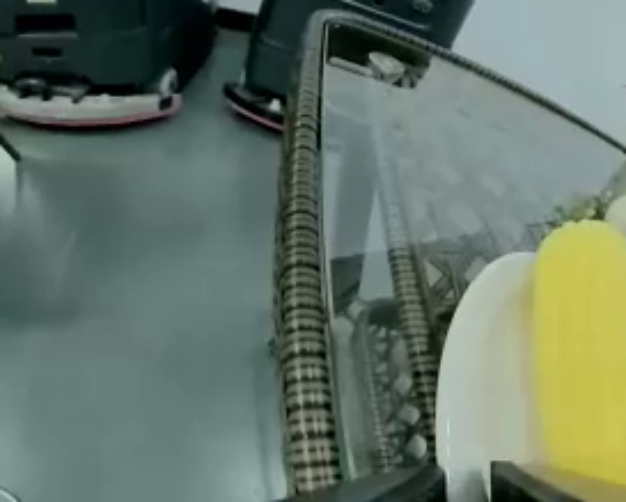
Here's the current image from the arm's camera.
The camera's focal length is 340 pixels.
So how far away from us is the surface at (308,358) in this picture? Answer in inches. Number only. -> 4.5
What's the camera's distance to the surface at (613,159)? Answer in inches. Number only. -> 13.6
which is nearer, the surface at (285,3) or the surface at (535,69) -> surface at (285,3)
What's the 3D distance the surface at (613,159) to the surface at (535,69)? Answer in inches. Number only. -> 62.0
